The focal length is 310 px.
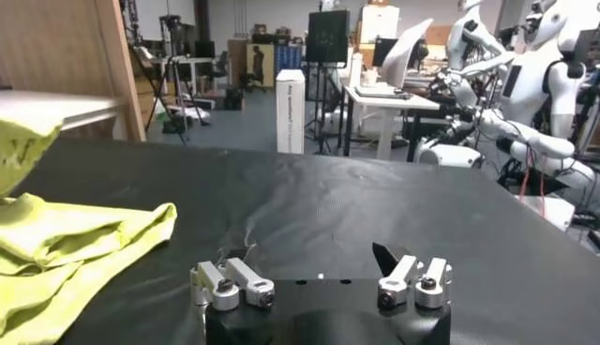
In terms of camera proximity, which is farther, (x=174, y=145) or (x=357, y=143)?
(x=357, y=143)

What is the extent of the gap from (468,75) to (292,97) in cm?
182.1

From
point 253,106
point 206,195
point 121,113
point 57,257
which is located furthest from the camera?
point 253,106

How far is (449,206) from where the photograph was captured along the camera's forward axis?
0.46m

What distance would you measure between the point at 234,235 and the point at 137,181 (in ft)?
0.78

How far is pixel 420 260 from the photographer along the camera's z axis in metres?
0.34

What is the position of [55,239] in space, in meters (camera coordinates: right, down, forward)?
(-0.253, 0.063, 0.315)

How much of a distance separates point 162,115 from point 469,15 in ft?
11.89

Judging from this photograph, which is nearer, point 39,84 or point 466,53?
point 39,84

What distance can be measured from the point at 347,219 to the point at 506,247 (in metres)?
0.19

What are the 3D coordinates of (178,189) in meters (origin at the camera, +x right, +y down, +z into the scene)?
(-0.190, 0.018, 0.477)

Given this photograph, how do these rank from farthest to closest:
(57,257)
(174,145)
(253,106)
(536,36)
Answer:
(253,106)
(536,36)
(174,145)
(57,257)

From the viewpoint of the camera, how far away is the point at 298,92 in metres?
1.23

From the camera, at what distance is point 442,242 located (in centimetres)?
37.2

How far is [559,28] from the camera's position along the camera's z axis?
5.133 ft

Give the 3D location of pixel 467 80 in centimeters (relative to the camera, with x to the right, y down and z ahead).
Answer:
(137.1, -81.0, 253.3)

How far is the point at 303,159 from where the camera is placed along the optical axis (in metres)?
0.62

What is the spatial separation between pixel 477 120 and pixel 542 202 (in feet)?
2.09

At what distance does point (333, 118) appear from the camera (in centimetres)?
380.5

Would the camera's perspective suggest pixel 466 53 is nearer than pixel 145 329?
No

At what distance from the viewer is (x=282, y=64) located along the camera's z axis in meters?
6.05

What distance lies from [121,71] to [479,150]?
3009 millimetres

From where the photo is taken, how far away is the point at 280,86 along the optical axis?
1215 millimetres
